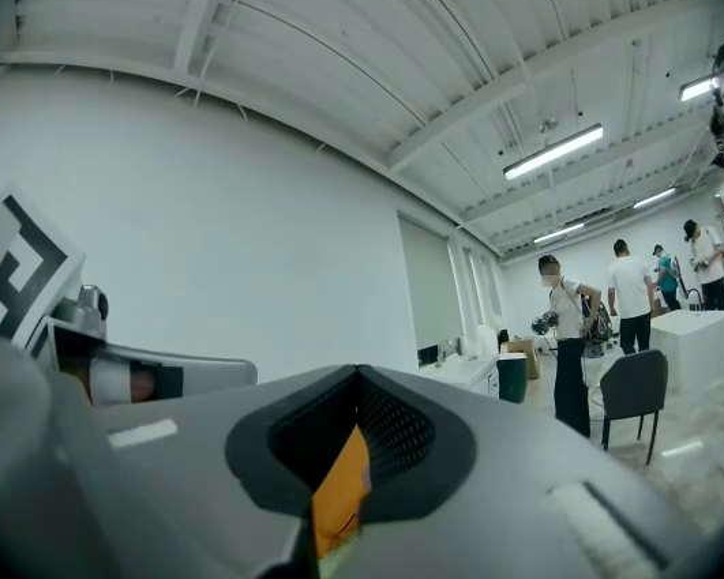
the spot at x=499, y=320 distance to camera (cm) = 365
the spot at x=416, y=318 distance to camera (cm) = 215
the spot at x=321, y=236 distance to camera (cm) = 137
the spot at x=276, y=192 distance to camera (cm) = 120
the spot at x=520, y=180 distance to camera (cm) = 218
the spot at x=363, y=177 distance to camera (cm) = 185
